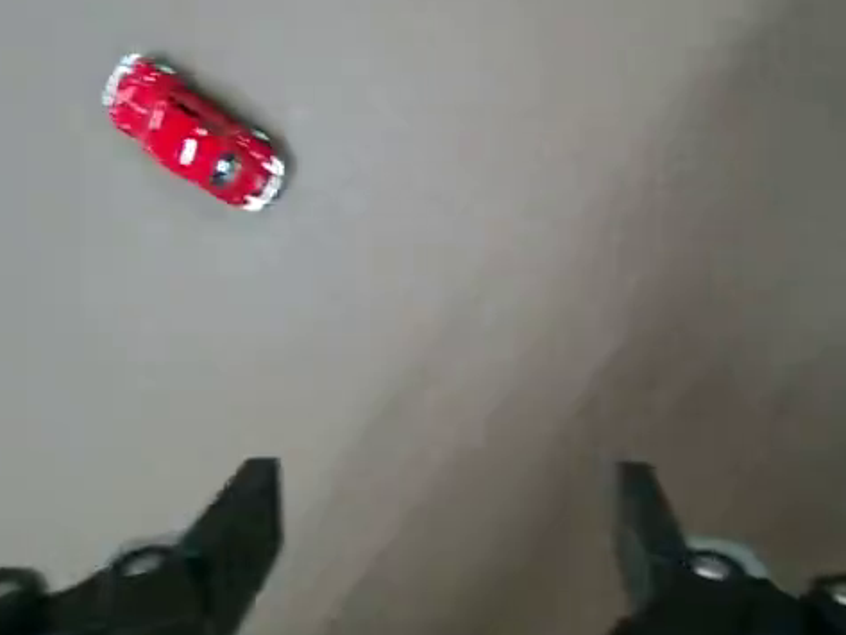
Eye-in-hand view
Q: Would you say the red toy car is left or right of the gripper?
A: Left
Q: What vertical correction in the tool frame aligns the tool tip with the red toy car? No need to be exact. Write numbers in words.
A: Up by seventy-seven millimetres
Q: How far ahead of the fingertips, along the approach axis, is the red toy car? No need to be exact. Write numbers in words.
A: Two hundred fifty-four millimetres
